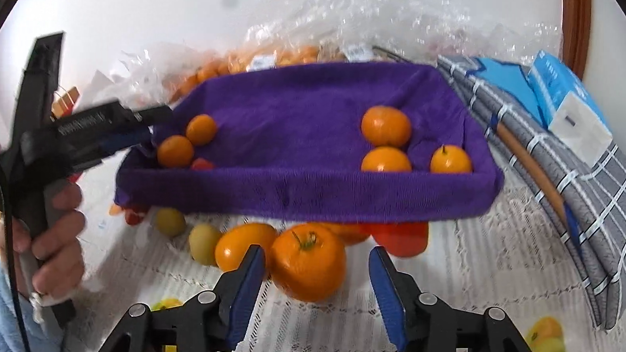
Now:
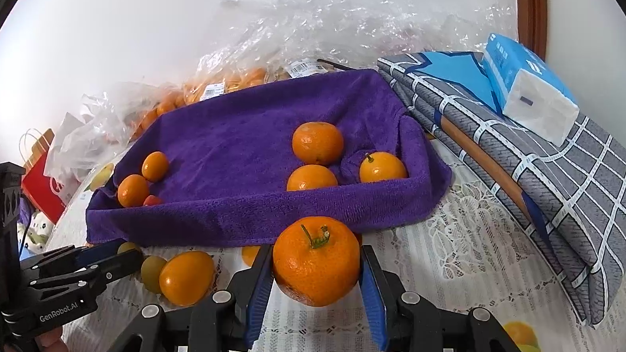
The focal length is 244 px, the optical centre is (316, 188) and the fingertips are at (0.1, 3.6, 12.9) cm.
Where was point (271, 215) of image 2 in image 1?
[349, 192]
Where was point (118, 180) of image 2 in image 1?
[157, 140]
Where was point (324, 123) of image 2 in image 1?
[394, 109]
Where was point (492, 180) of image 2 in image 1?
[538, 187]
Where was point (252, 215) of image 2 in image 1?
[327, 189]
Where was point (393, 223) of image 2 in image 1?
[457, 214]
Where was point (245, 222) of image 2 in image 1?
[319, 197]
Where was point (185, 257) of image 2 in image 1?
[248, 229]
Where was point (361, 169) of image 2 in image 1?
[433, 159]
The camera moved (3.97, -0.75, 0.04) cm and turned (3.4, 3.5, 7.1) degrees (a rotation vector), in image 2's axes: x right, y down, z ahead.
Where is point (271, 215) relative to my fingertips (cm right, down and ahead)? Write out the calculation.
Same point in image 1: (349, 192)
Lens distortion: small
Without the rotation = (349, 192) rotated by (-3.4, -3.5, -7.1) degrees = (335, 203)
Parallax in x = 335 - 271 = 64 px
Pixels from centre = 335 - 316 = 19 px
Depth = (focal length * move right - pixels from centre * move ahead) / parallax = (244 * 3.97 - 19 * 0.04) / 64 = (968.68 - 0.76) / 64 = 967.92 / 64 = 15.1 cm
Right of the camera = (x - centre x) * depth / focal length = (271 - 316) * 15.1 / 244 = -2.8 cm
Down from the camera = (y - centre y) * depth / focal length = (215 - 188) * 15.1 / 244 = 1.7 cm
From the fingertips = (right, down, depth) - fingertips = (-2.8, 1.7, 15.1) - (0.1, 3.6, 12.9) = (-2.9, -1.9, 2.2) cm
Between the fingers? no
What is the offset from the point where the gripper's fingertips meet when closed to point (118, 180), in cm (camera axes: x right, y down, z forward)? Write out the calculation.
Same point in image 1: (157, 140)
Lens distortion: too large to triangulate
Estimated depth: about 22.6 cm
Right of the camera: about -24.1 cm
Down from the camera: about -1.0 cm
From the fingertips = (right, down, depth) - fingertips = (-24.1, -1.0, 22.6) - (0.1, 3.6, 12.9) = (-24.2, -4.6, 9.7) cm
Between the fingers? no
